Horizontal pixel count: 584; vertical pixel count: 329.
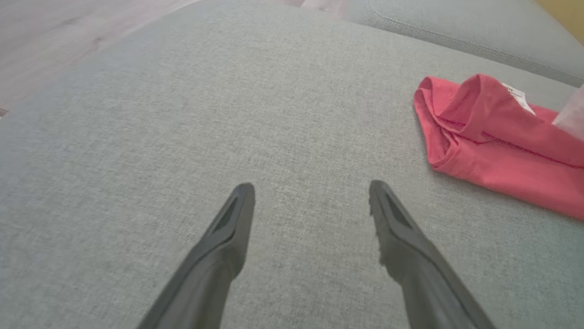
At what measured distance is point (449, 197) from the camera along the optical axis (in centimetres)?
18.7

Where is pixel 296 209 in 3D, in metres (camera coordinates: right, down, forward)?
(0.003, 0.027, 0.172)

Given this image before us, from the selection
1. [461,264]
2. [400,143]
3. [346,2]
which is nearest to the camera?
[461,264]

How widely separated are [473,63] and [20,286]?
44.9 cm

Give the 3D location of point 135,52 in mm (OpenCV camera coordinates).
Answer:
(-145, -104, 277)

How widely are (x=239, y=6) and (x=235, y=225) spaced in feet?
1.243

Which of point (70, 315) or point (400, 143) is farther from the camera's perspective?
point (400, 143)

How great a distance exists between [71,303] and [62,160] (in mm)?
90

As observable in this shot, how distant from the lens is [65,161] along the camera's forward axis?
0.183 metres

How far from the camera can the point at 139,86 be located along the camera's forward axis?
0.236 metres

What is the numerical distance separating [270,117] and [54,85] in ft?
0.606

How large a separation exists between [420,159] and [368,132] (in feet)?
0.139

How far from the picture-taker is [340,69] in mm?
280

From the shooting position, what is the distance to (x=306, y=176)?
18.8 cm

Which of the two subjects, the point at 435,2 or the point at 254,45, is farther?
the point at 435,2

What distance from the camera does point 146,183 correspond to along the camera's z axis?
17.7 cm

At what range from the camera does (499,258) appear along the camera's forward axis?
0.535 ft

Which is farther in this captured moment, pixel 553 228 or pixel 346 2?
pixel 346 2

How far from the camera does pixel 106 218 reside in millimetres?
162

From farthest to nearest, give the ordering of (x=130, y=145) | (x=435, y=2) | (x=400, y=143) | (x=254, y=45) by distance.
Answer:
(x=435, y=2), (x=254, y=45), (x=400, y=143), (x=130, y=145)

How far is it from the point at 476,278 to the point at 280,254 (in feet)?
0.362

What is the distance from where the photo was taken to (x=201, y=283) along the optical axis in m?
0.069

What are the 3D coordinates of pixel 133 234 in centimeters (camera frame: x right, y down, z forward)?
(-8.4, 3.7, 15.7)
